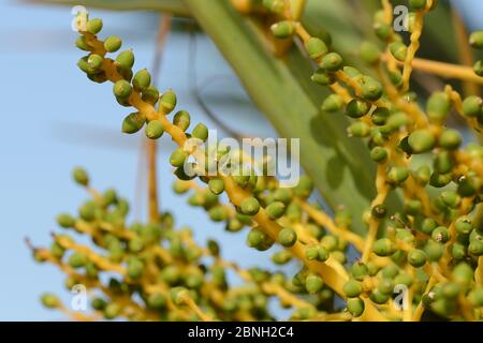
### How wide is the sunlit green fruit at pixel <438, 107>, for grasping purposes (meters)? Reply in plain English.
The real-world width of the sunlit green fruit at pixel <438, 107> is close to 0.007 m.

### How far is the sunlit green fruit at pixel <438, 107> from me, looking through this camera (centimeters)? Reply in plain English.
The distance from the camera to the sunlit green fruit at pixel <438, 107> is 47.3 cm.

